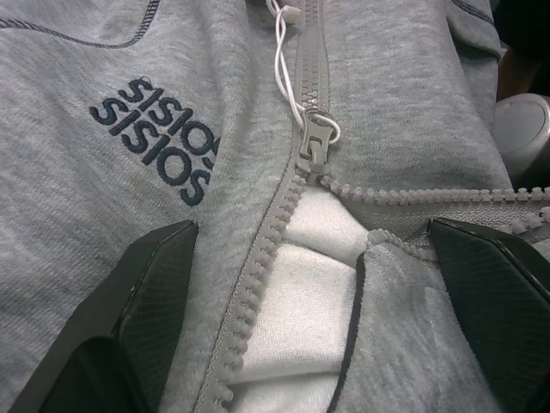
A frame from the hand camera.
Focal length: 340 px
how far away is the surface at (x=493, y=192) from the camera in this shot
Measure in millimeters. 102 millimeters
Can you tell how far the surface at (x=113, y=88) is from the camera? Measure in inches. 4.2 inches
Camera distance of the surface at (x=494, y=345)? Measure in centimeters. 7.5 centimeters
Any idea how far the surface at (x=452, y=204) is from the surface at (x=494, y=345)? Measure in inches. 1.7 inches
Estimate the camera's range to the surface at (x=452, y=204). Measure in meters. 0.104 meters
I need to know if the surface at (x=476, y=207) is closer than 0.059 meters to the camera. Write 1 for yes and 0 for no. 0
